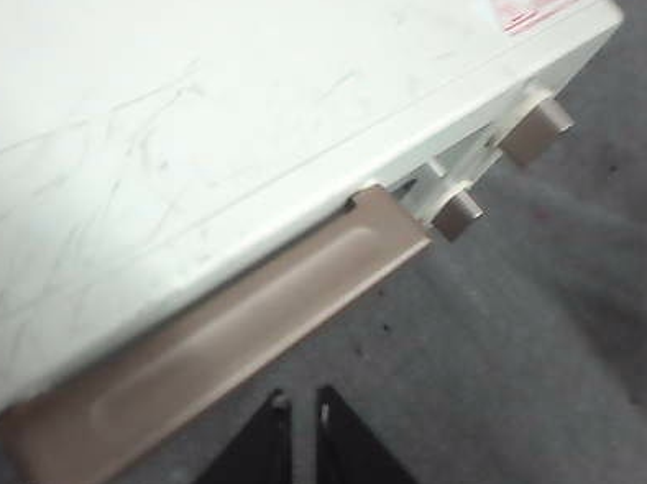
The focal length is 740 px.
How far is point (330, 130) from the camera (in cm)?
23.4
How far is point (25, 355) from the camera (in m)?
0.17
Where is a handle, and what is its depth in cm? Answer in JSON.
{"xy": [74, 435], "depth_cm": 18.0}
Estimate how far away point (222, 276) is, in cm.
20.7
